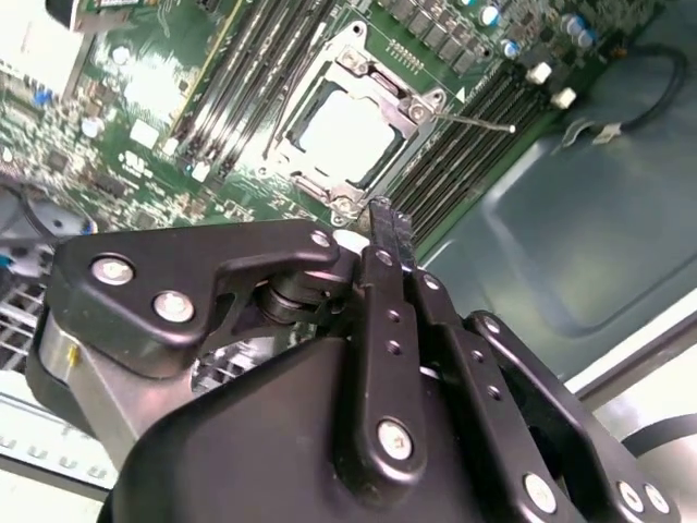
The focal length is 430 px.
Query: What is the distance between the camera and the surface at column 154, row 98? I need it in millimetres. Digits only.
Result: 236
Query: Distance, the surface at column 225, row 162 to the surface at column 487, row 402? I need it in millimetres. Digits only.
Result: 215
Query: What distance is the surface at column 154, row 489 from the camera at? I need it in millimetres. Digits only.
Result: 50
